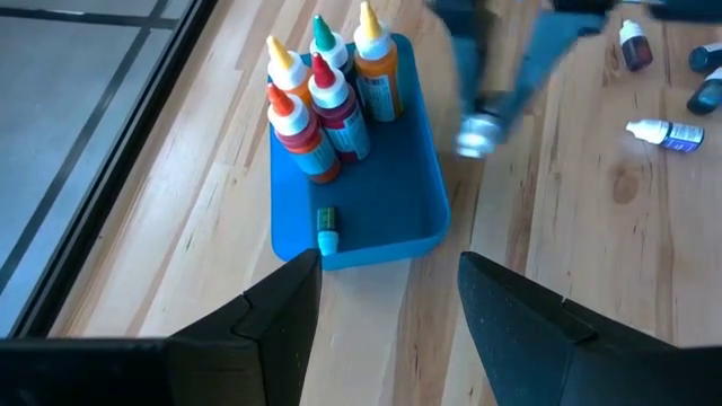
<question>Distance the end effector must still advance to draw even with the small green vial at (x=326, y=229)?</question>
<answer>Roughly 185mm.</answer>
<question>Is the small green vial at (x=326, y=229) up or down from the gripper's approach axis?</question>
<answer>Move the gripper down.</answer>
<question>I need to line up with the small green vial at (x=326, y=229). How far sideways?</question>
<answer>42mm left, approximately.</answer>
